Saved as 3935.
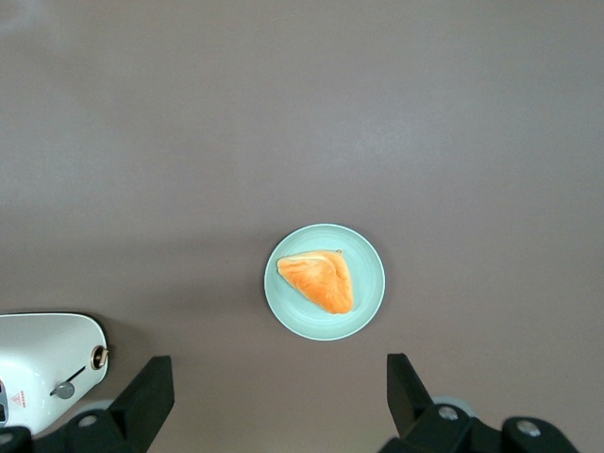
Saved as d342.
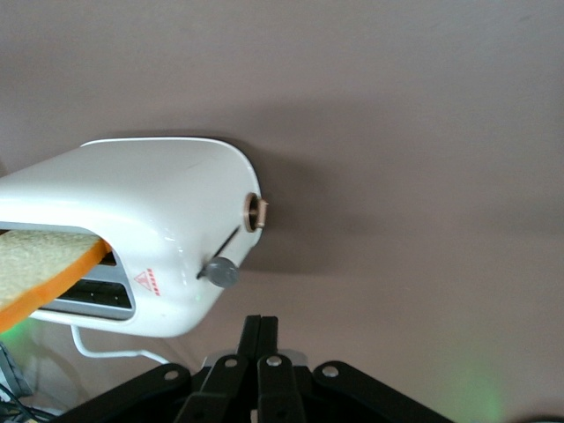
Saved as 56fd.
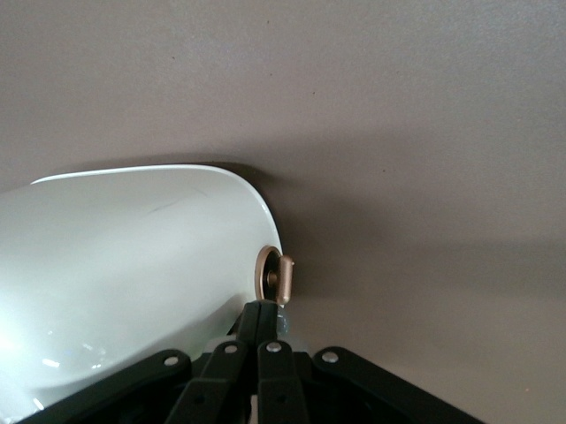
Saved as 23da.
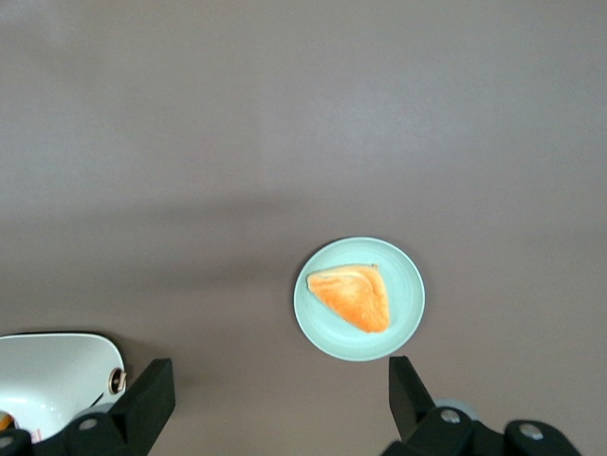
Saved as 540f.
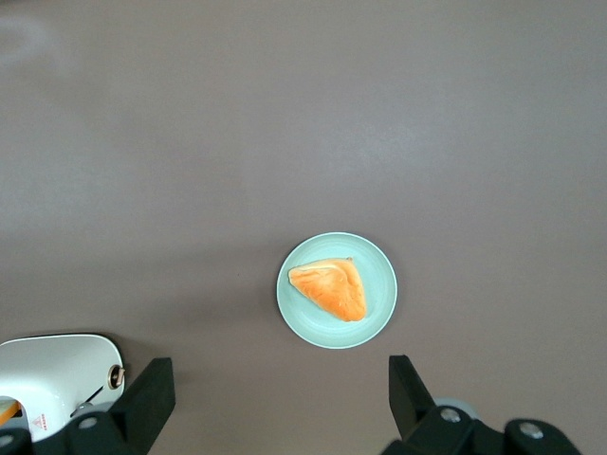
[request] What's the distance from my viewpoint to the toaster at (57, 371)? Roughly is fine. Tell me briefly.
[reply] Somewhere near 52 cm.
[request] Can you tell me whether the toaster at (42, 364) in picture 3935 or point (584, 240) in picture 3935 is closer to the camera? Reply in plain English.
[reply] The toaster at (42, 364) in picture 3935, by the look of it.
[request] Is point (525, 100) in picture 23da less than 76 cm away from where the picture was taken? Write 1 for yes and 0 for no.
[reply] 1
